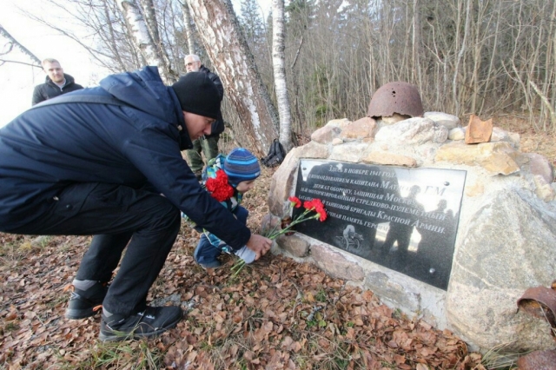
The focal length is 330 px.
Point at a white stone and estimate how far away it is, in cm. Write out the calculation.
Pixel: (413, 132)
Edges: (376, 134), (447, 130)
Size in the image = √((447 − 376)² + (134 − 130)²) = 71 px
Actual size ≈ 29.8 cm
Depth = focal length × actual size / size in the image = 330 × 29.8 / 71 = 138.5 cm
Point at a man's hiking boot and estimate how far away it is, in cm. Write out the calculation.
Pixel: (140, 323)
Edges: (101, 332), (182, 314)
Size in the image = √((182 − 101)² + (332 − 314)²) = 83 px
Actual size ≈ 33.0 cm
Depth = focal length × actual size / size in the image = 330 × 33.0 / 83 = 131.2 cm
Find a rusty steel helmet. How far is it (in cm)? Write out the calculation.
Pixel: (396, 101)
Edges: (368, 104), (420, 99)
Size in the image = √((420 − 368)² + (104 − 99)²) = 52 px
Actual size ≈ 23.9 cm
Depth = focal length × actual size / size in the image = 330 × 23.9 / 52 = 151.7 cm
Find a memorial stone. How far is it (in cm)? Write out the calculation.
Pixel: (386, 214)
Edges: (297, 184), (455, 236)
Size in the image = √((455 − 297)² + (236 − 184)²) = 166 px
Actual size ≈ 70.2 cm
Depth = focal length × actual size / size in the image = 330 × 70.2 / 166 = 139.6 cm
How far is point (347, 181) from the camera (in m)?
1.553
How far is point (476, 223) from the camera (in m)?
1.138
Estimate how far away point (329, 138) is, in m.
1.708
